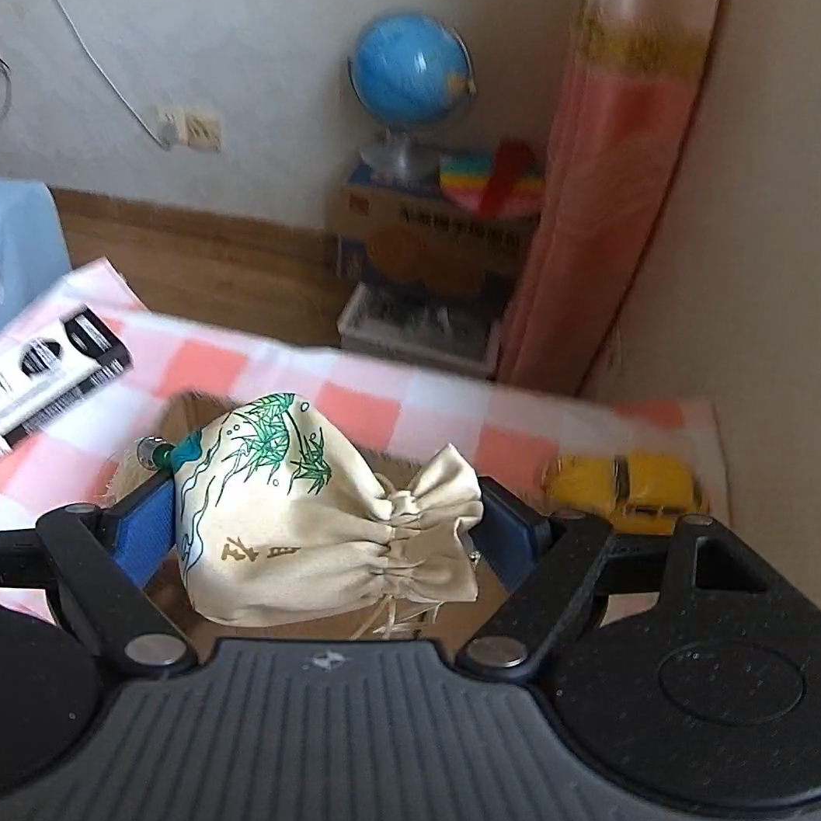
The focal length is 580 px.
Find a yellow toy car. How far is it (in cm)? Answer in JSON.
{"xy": [627, 489], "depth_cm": 30.3}
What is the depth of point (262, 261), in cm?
138.9
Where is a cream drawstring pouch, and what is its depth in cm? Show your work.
Position in the image: (318, 506)
Edge pixels: (174, 517), (481, 496)
Apparent span = sqrt((481 - 174)**2 + (517 - 496)**2) = 308 px
Actual span ~ 6.4 cm
Distance from the camera = focal length * actual span / apparent span = 580 * 6.4 / 308 = 12.1 cm
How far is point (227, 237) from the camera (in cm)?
141.3
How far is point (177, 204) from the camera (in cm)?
142.1
